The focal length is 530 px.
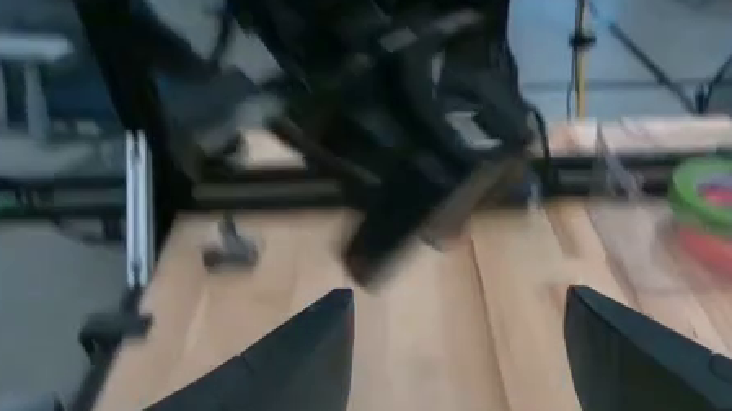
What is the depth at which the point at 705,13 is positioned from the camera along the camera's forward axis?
336.1 centimetres

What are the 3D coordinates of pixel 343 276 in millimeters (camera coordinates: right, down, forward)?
(-22, 72, 536)

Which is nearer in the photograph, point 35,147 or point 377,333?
point 377,333

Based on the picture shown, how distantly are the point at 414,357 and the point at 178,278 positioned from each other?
256 mm

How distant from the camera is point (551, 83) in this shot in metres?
2.597

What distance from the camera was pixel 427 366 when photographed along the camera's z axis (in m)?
0.446

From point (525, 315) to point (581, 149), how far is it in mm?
299

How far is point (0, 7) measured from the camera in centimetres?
157.9

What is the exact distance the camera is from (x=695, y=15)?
3.341 metres

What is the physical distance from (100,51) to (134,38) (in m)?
0.033

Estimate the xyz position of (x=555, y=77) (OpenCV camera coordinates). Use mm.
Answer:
(969, -655, 2644)

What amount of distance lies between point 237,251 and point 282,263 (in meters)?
0.047

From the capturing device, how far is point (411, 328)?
0.479 meters

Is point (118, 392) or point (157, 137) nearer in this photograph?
point (118, 392)

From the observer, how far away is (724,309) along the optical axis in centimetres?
47.1

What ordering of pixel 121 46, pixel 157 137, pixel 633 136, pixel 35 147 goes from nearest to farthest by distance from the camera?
pixel 121 46 → pixel 157 137 → pixel 633 136 → pixel 35 147

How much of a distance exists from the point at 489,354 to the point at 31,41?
164.3 centimetres

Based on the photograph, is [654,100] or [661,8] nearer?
[654,100]

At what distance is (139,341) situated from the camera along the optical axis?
487mm

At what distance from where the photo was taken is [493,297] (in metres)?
0.501

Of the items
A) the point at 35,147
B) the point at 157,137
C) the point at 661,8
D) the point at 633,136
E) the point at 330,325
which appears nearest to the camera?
the point at 330,325

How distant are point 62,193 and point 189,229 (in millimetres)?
171

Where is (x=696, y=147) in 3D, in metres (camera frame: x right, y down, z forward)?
(0.440, -0.077, 0.666)
